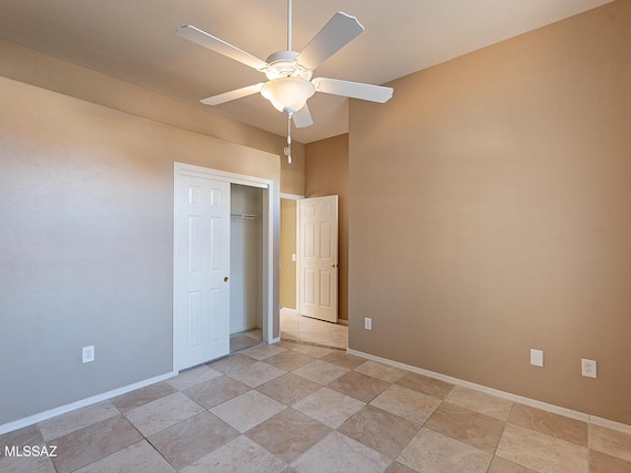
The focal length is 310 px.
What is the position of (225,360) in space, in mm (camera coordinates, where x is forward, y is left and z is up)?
(3551, 1037, -1433)

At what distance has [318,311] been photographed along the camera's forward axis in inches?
207

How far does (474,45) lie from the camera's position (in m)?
2.75

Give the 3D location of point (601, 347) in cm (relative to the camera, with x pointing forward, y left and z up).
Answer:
(230, -213, -83)

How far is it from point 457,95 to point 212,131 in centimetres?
297

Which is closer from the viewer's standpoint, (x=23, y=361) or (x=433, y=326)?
(x=23, y=361)

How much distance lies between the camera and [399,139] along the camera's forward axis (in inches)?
131

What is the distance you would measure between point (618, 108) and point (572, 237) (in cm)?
97

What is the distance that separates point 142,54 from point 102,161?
1.07 metres

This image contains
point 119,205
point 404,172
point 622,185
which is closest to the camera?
point 622,185

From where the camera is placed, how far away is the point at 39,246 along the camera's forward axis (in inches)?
93.0

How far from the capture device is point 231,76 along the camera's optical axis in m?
3.21

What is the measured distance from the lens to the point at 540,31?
2.51 metres

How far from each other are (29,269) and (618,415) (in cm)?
449

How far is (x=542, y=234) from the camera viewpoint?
253cm

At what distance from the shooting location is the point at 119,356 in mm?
2778

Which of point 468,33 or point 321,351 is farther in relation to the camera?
point 321,351

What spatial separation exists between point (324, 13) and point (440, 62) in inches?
53.3

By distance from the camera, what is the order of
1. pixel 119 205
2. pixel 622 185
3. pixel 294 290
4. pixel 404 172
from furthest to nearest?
1. pixel 294 290
2. pixel 404 172
3. pixel 119 205
4. pixel 622 185

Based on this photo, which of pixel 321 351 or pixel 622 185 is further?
pixel 321 351

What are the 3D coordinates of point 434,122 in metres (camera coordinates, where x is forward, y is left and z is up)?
(3.08, -1.19, 1.14)

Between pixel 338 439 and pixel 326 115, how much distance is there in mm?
3687

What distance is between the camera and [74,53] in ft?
9.22
